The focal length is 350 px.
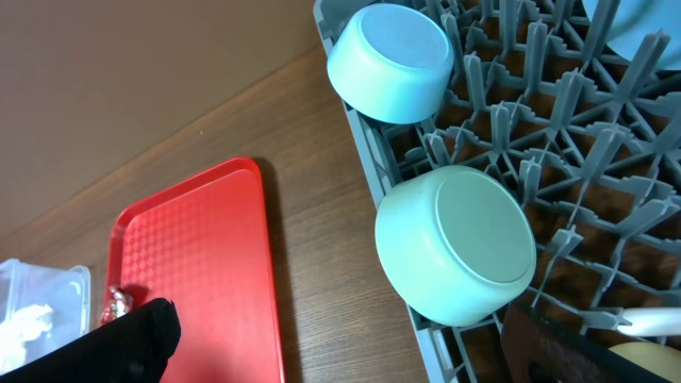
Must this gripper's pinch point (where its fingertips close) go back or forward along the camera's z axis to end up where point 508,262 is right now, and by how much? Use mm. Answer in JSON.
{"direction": "forward", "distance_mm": 128}

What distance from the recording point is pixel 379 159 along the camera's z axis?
0.313 meters

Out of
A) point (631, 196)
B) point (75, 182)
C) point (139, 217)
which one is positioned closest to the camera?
point (631, 196)

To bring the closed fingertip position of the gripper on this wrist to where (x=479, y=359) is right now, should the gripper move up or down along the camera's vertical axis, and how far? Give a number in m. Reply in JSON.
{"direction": "down", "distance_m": 0.109}

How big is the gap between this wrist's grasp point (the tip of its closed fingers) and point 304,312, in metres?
0.306

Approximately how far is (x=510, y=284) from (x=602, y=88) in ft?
0.726

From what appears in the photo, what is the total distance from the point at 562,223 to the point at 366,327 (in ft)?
0.670

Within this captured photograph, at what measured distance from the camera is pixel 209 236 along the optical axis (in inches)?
18.68

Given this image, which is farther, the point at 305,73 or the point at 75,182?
the point at 75,182

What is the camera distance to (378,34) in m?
0.292

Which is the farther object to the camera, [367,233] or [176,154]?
[176,154]

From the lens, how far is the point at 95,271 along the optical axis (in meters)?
0.563

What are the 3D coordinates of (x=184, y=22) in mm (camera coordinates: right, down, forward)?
(-187, -206, 419)

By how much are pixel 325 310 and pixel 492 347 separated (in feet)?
0.544

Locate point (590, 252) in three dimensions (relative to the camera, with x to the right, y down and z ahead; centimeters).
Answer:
(20.7, 5.1, 28.0)

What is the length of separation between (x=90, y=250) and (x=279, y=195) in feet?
1.275

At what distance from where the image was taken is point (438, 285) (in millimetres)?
216

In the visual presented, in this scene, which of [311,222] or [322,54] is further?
[322,54]

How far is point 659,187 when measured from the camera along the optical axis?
252 millimetres

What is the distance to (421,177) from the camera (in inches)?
9.71

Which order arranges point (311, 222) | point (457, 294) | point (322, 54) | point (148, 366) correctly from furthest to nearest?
point (322, 54), point (311, 222), point (457, 294), point (148, 366)

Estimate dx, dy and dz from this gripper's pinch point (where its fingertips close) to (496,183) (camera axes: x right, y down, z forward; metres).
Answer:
(0.118, -0.040, 0.160)

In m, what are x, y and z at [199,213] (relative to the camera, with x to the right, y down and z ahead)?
(-0.198, 0.033, 0.496)

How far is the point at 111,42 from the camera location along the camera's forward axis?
1.370 ft

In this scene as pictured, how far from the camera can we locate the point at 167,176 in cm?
55.6

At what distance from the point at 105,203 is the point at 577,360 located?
0.710 meters

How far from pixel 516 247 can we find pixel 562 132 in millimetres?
142
